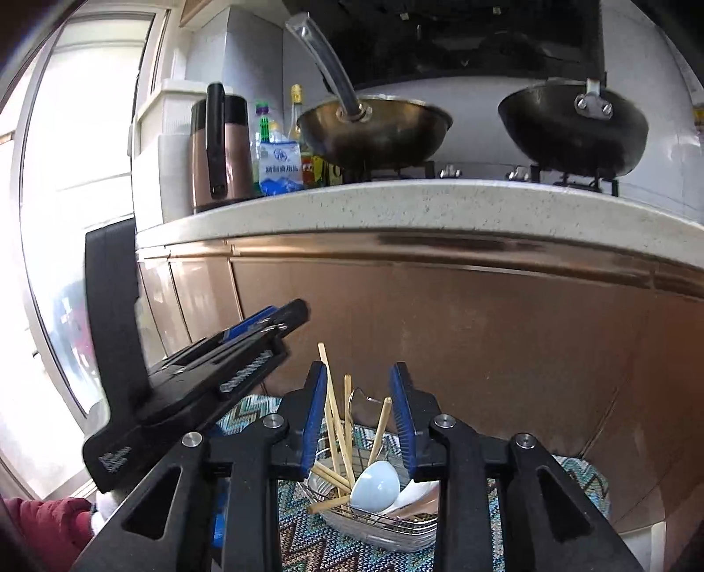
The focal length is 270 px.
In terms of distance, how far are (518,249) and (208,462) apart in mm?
264

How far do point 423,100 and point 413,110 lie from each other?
0.406 meters

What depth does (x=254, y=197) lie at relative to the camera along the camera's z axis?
20.65 inches

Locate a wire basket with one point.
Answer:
(375, 525)

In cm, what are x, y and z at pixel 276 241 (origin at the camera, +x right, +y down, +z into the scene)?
(-10.8, -7.6, 33.9)

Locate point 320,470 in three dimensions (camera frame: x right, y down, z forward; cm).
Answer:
(-3.4, 15.2, 20.6)

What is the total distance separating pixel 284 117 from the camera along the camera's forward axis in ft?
2.820

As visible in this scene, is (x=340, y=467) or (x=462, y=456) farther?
(x=340, y=467)

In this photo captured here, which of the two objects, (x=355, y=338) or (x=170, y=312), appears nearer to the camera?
(x=355, y=338)

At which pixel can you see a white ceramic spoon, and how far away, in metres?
(376, 486), 0.162 metres

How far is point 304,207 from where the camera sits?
0.294 metres

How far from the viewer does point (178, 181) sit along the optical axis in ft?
1.551

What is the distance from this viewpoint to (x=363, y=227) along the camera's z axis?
273 mm

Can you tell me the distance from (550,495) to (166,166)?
71.0 cm

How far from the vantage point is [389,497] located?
16.2cm

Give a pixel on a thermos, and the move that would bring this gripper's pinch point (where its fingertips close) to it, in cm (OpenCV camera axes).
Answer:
(220, 149), offset (-25.3, -31.0, 26.3)

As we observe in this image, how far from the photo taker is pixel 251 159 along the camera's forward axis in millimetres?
521

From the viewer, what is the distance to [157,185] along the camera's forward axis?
445 millimetres

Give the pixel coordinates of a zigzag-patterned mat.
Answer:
[307,545]

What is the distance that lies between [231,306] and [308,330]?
17.1 cm
